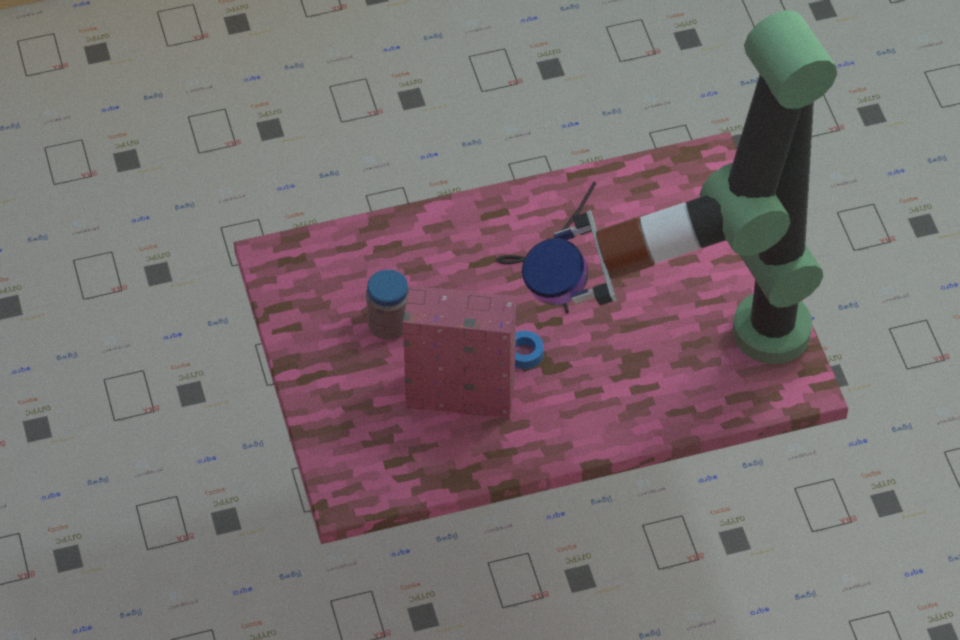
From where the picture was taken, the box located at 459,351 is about 4.2 m away.
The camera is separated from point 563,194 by 4.5 m.
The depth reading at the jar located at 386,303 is 4.3 m.
